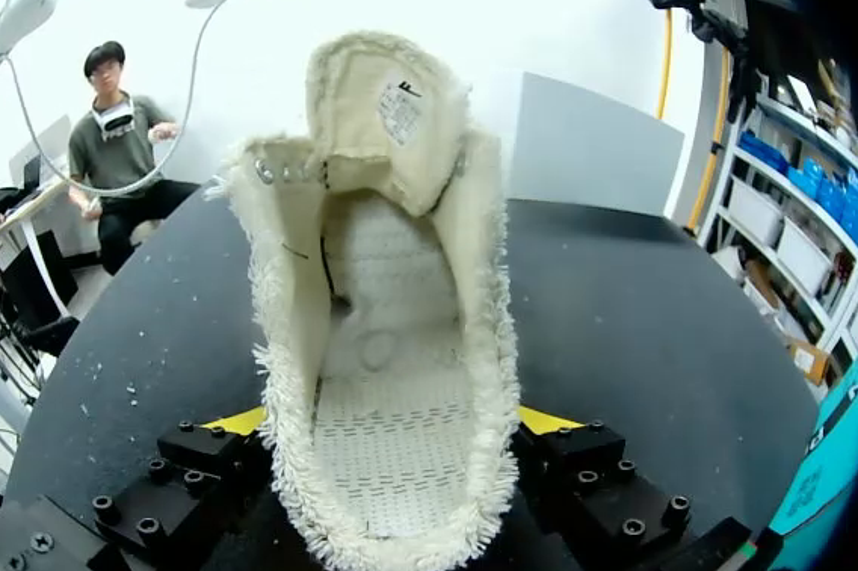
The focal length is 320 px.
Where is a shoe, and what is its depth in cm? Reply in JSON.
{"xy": [370, 216], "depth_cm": 16.8}
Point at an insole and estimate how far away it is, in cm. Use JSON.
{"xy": [395, 413], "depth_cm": 11.5}
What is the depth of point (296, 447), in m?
0.070
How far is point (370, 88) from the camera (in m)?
0.135
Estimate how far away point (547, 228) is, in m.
0.267
